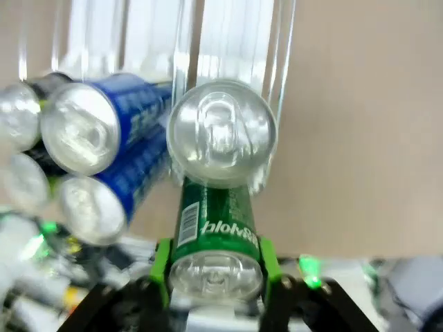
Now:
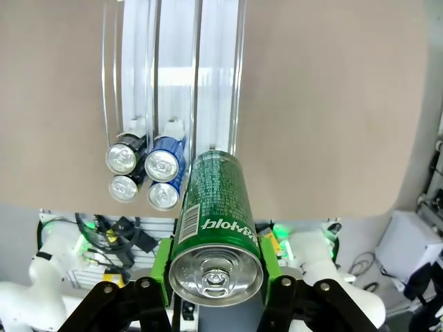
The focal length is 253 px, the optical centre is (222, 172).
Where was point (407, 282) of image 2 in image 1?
[422, 315]
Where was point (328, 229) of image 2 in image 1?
[369, 263]
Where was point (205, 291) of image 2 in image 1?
moved
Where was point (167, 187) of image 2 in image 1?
[97, 189]
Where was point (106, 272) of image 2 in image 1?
[71, 285]
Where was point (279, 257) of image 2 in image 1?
hidden
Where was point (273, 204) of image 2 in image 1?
[319, 233]
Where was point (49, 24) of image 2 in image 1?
out of view
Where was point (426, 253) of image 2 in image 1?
out of view
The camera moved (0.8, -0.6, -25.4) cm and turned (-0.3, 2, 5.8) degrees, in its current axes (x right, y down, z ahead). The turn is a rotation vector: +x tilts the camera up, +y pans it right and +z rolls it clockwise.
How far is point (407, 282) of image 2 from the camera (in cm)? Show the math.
In image 1: (422, 315)
Lens distortion: too large to triangulate
Estimated depth ≈ 141.5 cm
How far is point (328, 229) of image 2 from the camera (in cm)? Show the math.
In image 1: (369, 263)
Lens distortion: too large to triangulate
Estimated depth ≈ 78.9 cm
